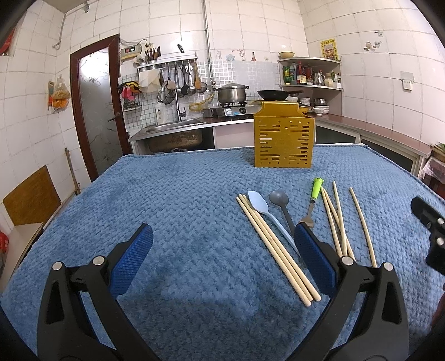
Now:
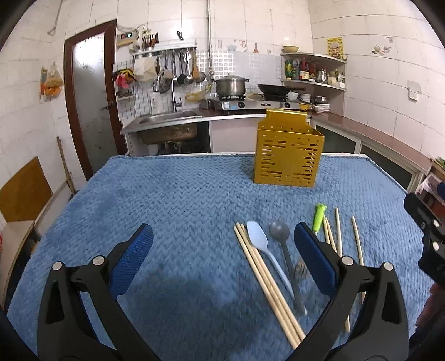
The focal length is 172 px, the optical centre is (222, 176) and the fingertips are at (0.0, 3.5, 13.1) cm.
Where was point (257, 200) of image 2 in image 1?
[258, 178]
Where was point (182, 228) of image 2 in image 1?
[189, 202]
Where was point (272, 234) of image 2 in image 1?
[272, 201]
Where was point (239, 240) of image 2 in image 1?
[242, 206]
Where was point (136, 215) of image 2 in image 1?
[146, 195]
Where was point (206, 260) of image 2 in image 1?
[211, 224]
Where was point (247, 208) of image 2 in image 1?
[249, 184]
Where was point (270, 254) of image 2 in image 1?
[271, 216]
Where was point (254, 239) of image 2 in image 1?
[255, 205]
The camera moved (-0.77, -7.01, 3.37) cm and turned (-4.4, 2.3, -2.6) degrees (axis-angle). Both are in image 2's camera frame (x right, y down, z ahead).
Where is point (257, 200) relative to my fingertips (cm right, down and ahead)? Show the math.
Same point in image 1: (258, 178)
Lens distortion: small
With the camera's turn undone = (258, 178) rotated by (4.4, -2.3, 2.6) degrees = (251, 166)
Disparity in y = 166 - 200 = -34 px
Pixels from centre = 166 - 176 = -10 px
Depth = (focal length * move down - pixels from centre * move ahead) / disparity = (172 * (-7.01) - (-10) * 3.37) / (-34) = (-1205.72 - (-33.7)) / (-34) = -1172.02 / (-34) = 34.5 cm
Right of the camera ~ 7.3 cm
Down from the camera ~ 4.8 cm
From the fingertips = (right, down, depth) - fingertips = (7.3, 4.8, 34.5) - (0.0, 3.5, 13.1) = (7.3, 1.3, 21.4) cm
Between the fingers? no
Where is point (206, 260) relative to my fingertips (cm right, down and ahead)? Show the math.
Same point in image 1: (211, 224)
Lens distortion: too large to triangulate
Estimated depth ~ 22.9 cm
Right of the camera ~ -2.3 cm
Down from the camera ~ 12.3 cm
From the fingertips = (right, down, depth) - fingertips = (-2.3, 12.3, 22.9) - (0.0, 3.5, 13.1) = (-2.3, 8.8, 9.8) cm
Between the fingers? no
